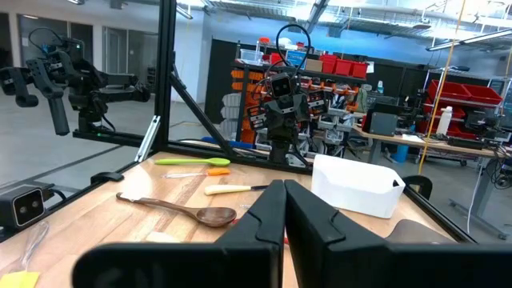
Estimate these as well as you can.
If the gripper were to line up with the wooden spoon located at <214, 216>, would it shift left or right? From what I can see, left.
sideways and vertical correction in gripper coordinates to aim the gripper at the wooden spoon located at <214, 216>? The gripper should go 87 mm to the left and 216 mm down.
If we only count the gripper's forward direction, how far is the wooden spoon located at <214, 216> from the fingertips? About 280 mm.
